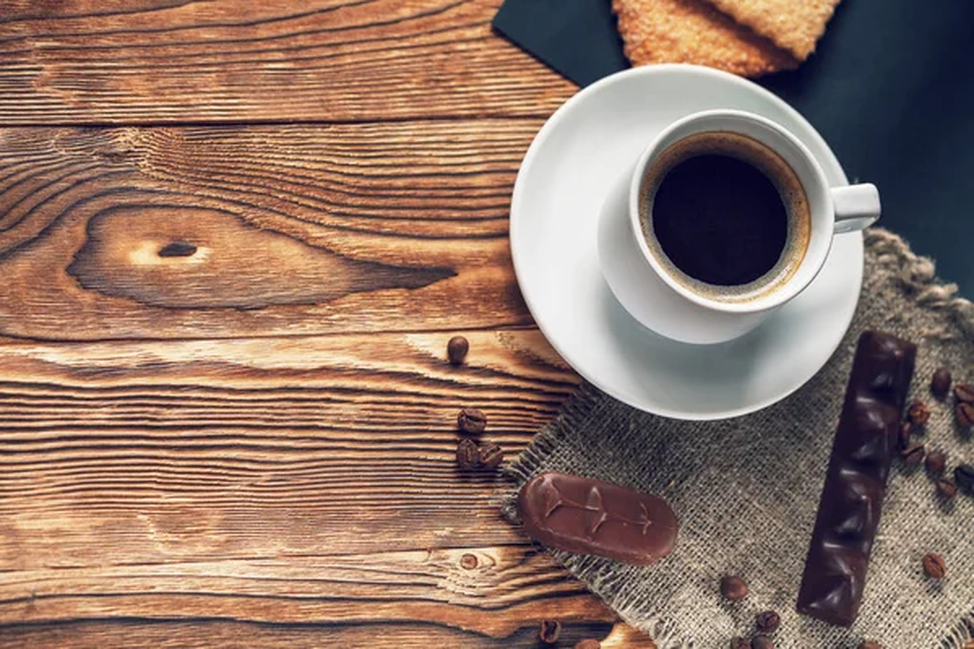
Q1. Depth reading at the white saucer?
(A) 33.6 cm
(B) 62.8 cm
A1. (B) 62.8 cm

Q2. Depth reading at the chocolate piece at column 856, row 477?
(A) 38.9 cm
(B) 66.9 cm
A2. (B) 66.9 cm

Q3. Depth reading at the spot at pixel column 80, row 322?
(A) 25.9 cm
(B) 66.8 cm
(C) 41.6 cm
A3. (B) 66.8 cm

Q4. Depth reading at the white coffee cup?
(A) 57.9 cm
(B) 110.5 cm
A4. (A) 57.9 cm

